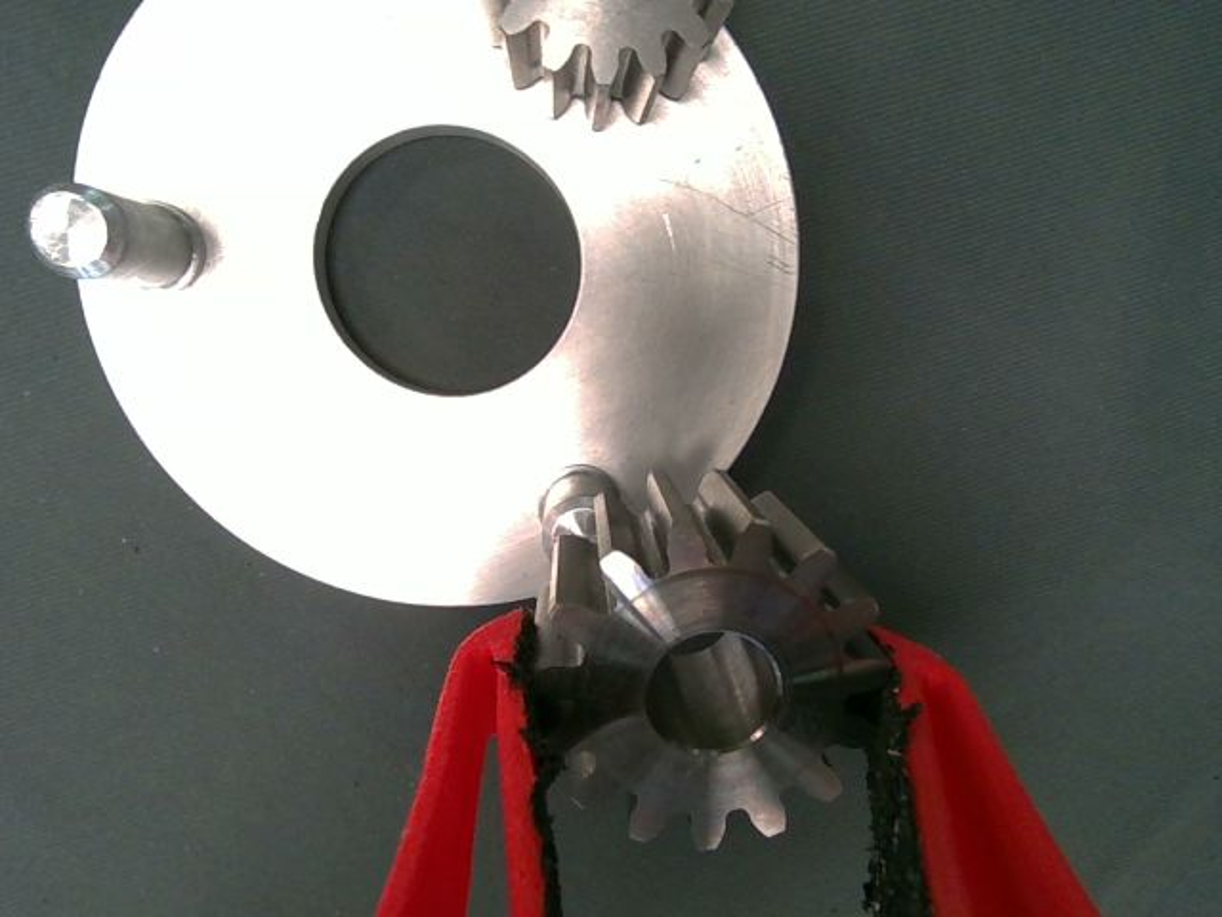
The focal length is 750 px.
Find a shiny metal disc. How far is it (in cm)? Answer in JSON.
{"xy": [231, 113], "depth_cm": 12.9}
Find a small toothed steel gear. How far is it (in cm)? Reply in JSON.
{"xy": [604, 52], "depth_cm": 10.9}
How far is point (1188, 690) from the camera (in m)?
0.178
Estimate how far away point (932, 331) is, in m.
0.156
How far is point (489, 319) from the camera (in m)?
0.146
